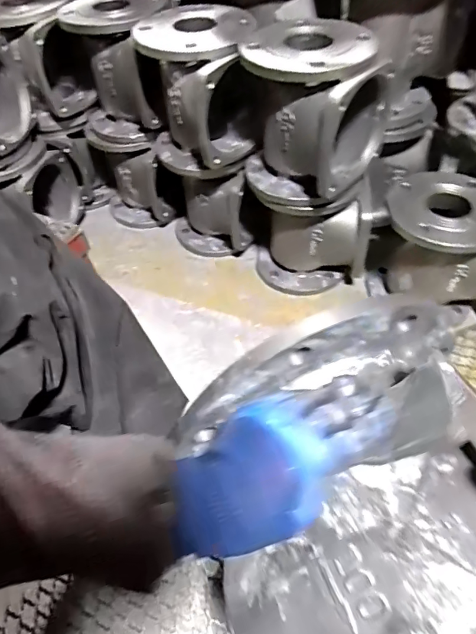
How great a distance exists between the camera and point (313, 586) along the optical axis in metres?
0.33

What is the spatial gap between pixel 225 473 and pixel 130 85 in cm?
70.4

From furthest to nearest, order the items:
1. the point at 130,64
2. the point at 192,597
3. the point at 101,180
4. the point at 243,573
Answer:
the point at 101,180
the point at 130,64
the point at 192,597
the point at 243,573

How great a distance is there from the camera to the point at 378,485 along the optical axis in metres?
0.32

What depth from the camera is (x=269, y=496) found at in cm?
28.4

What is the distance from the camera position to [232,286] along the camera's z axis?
2.858 ft

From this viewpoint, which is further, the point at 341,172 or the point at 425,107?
the point at 425,107

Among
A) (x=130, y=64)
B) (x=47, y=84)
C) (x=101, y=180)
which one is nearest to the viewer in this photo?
(x=130, y=64)

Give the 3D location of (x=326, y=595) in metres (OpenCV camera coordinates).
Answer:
(0.063, 0.200, 0.322)

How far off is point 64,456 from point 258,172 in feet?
1.87

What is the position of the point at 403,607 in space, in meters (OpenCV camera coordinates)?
(0.108, 0.188, 0.291)

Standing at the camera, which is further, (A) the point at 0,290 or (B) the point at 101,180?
(B) the point at 101,180

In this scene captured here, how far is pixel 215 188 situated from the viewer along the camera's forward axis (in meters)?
0.82

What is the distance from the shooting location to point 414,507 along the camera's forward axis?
30.4 cm

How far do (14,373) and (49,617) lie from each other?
0.37 metres

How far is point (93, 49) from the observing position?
745 millimetres

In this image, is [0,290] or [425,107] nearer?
[0,290]

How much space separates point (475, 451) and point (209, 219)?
67.3cm

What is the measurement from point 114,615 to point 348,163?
26.70 inches

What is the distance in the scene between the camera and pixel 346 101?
0.53 metres

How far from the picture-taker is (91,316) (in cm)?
39.2

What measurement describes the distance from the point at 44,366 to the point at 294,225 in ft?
1.60

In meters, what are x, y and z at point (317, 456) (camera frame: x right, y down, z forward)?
(0.052, 0.092, 0.296)
